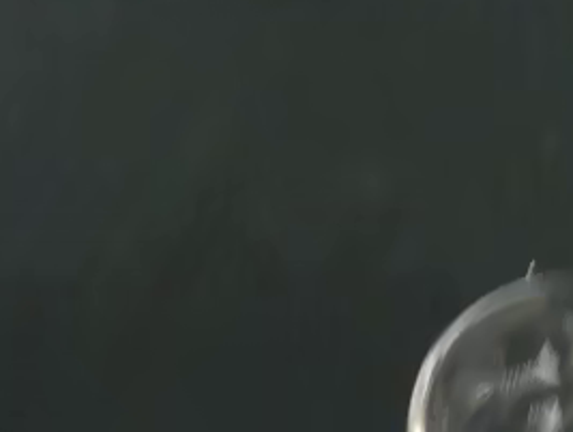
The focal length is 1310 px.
Report the depth value at the spot at x=260, y=29. A rough figure will do. Don't use digits.
Four hundred ninety-four millimetres

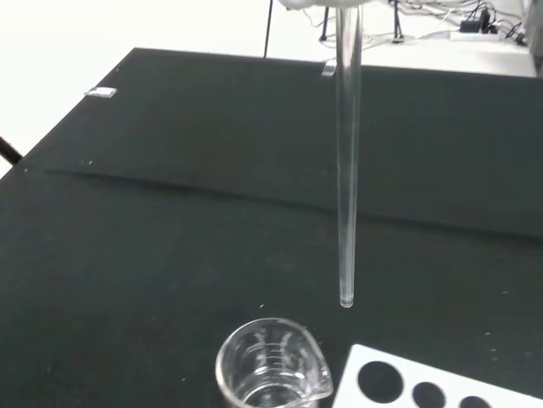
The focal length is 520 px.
Report the depth value at the spot at x=411, y=85. A rough figure will do. Don't use digits.
Seven hundred sixty-one millimetres

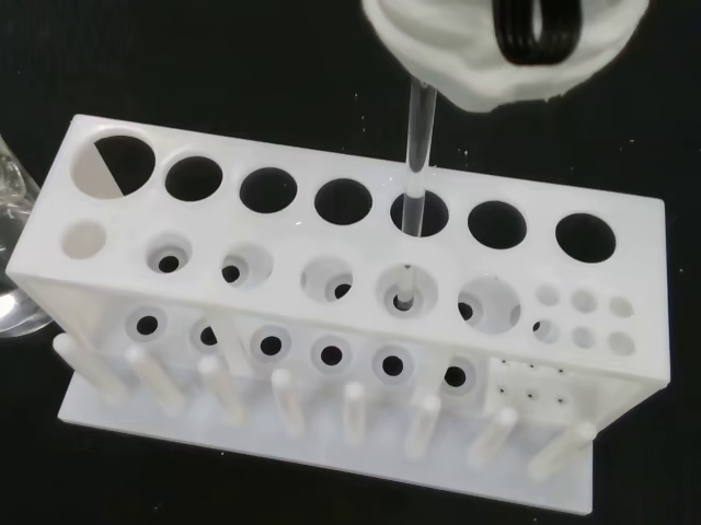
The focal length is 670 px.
Report the depth value at the spot at x=633, y=488. A rough figure will do. Don't use digits.
Two hundred ninety millimetres

